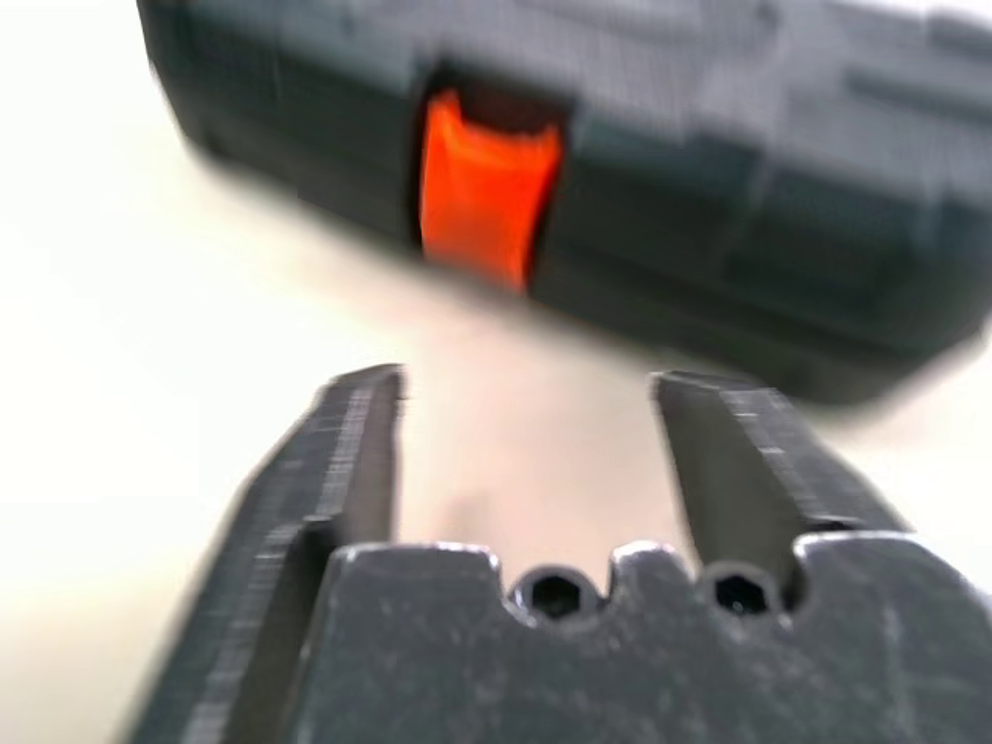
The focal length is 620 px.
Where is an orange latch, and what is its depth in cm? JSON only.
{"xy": [487, 179], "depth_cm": 12.8}
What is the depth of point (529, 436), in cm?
13.8
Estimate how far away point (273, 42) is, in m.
0.14
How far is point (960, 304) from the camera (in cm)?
12.0
